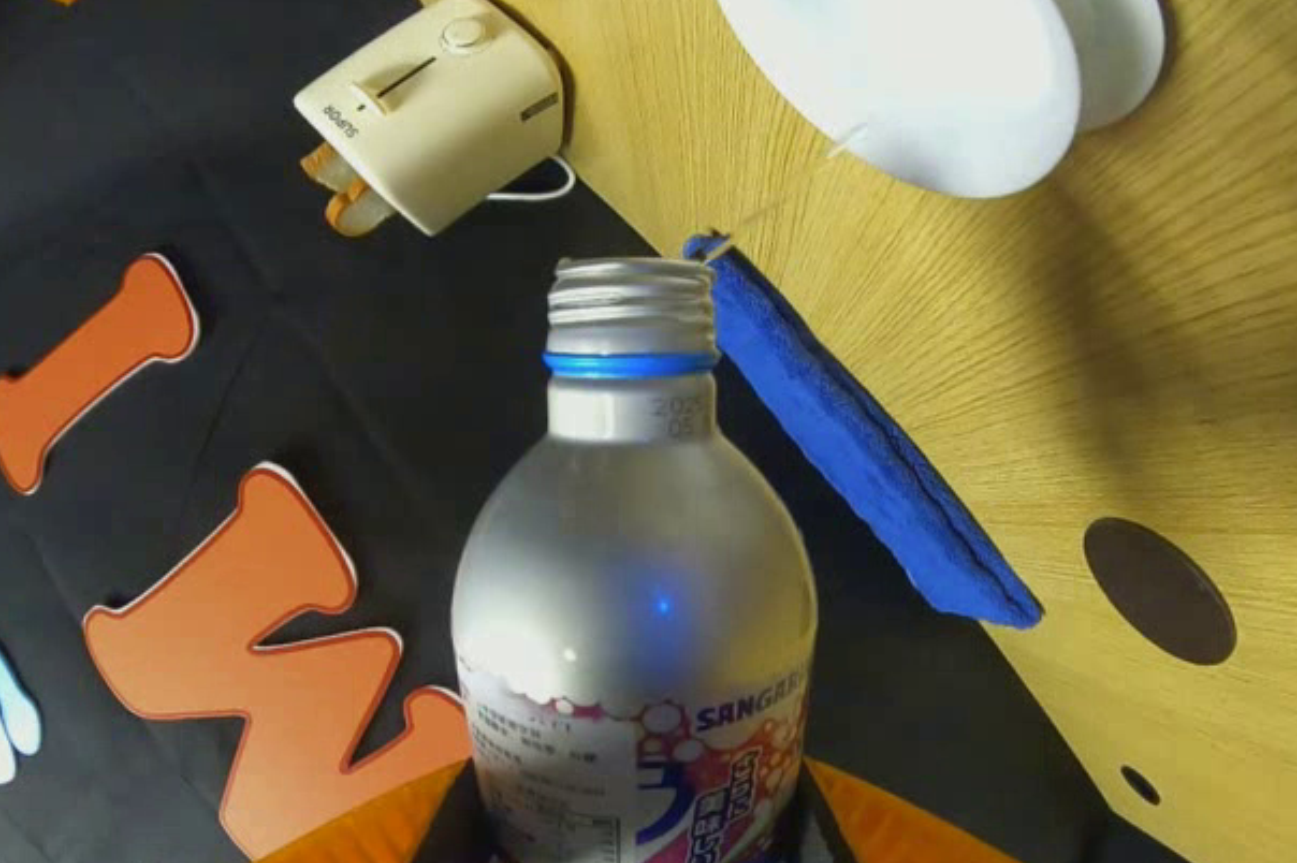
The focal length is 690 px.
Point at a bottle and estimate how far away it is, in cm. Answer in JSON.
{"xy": [632, 576], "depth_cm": 9.4}
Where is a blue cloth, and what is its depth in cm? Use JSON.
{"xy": [851, 436], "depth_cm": 45.0}
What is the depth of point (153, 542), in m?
0.56
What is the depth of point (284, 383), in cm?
57.7
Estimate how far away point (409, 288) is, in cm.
59.0
